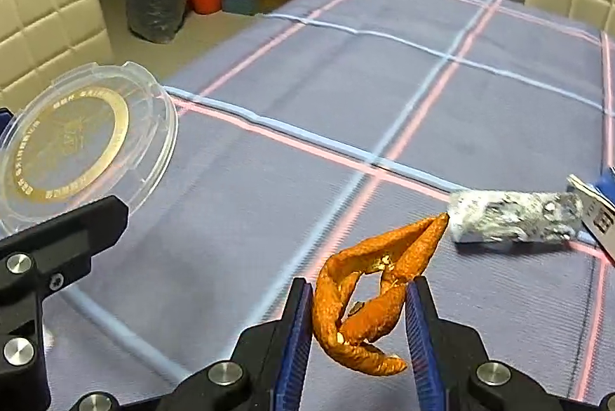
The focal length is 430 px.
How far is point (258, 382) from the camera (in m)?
0.076
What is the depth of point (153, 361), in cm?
17.8
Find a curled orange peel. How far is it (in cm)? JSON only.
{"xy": [397, 255], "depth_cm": 13.2}
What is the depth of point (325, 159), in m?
0.279
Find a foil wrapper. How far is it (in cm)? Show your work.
Pixel: (483, 217)
Opposite edges: (515, 191), (515, 241)
Apparent span = 241 - 191 = 50 px
Actual span ≈ 2.7 cm
Depth = focal length × actual span / apparent span = 430 × 2.7 / 50 = 23.2 cm
